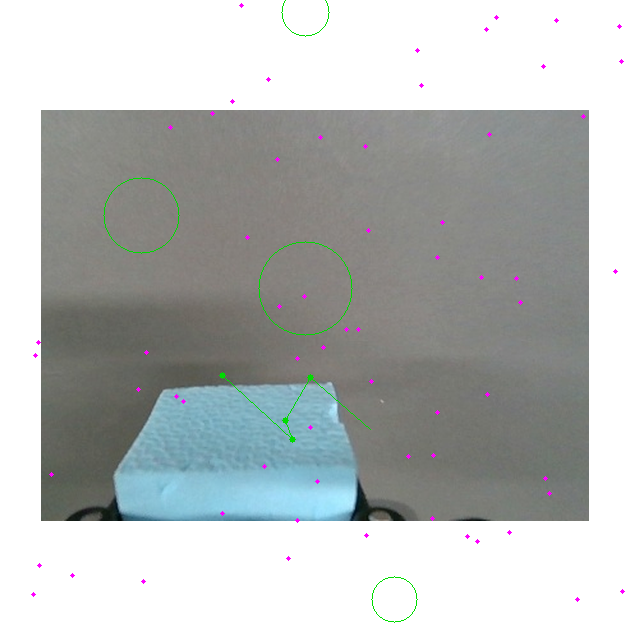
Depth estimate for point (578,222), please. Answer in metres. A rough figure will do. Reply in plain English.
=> Approximately 0.29 m.
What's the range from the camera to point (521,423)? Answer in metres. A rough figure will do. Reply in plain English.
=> 0.32 m.
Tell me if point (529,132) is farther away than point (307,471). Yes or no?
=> yes
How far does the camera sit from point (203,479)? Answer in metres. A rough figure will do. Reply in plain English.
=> I'd estimate 0.12 m.
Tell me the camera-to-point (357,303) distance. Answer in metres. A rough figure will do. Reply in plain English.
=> The depth is 0.29 m.
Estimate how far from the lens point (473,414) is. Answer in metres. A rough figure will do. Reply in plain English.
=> Depth: 0.31 m.
